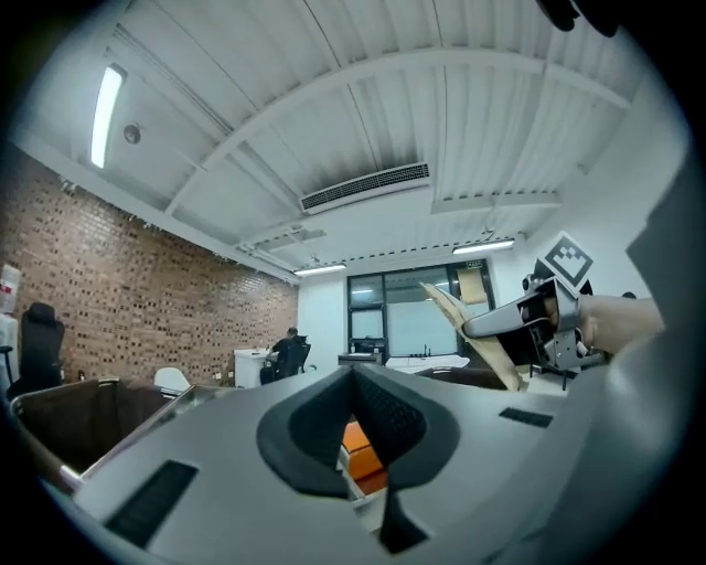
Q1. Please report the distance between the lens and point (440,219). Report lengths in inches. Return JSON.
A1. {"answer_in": 119.0}

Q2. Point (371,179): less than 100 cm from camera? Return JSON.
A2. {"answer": false}

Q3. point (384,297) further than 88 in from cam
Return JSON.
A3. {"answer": true}

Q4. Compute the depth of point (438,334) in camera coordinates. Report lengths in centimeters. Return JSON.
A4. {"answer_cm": 417.0}

